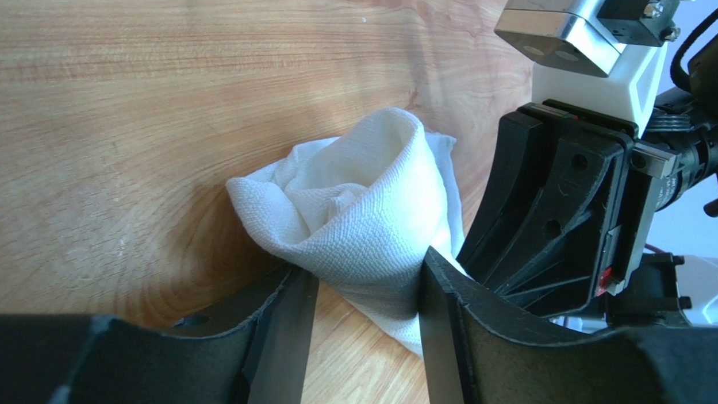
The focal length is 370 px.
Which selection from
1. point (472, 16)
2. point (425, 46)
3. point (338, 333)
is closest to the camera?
point (338, 333)

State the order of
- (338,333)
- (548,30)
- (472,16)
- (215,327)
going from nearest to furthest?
(215,327), (548,30), (338,333), (472,16)

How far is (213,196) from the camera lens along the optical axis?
0.398 feet

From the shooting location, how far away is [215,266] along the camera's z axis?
120 millimetres

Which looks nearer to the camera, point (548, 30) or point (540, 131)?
point (548, 30)

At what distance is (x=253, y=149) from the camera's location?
0.443 feet

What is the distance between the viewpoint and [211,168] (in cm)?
12.1

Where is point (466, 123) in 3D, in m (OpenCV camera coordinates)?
(0.091, -0.066, 0.315)

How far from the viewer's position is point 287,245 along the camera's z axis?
0.109 m

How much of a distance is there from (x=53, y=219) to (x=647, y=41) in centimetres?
19.9

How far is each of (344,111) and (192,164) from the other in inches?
3.33

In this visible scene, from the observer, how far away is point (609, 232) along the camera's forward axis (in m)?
0.172

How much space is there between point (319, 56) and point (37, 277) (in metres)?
0.130

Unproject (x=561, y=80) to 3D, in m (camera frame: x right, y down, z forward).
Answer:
(0.097, -0.059, 0.176)

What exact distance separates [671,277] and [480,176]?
252 mm

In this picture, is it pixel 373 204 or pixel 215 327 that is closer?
pixel 215 327

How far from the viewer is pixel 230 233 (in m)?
0.125

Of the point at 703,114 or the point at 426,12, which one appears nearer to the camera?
the point at 703,114

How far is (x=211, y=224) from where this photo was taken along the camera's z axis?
120 millimetres

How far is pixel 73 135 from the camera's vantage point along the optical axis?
3.63 inches

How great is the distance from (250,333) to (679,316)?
1.547 feet

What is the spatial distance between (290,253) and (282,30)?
9.6 cm

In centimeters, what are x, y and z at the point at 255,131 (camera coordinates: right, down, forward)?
(-3.8, -2.5, 13.7)
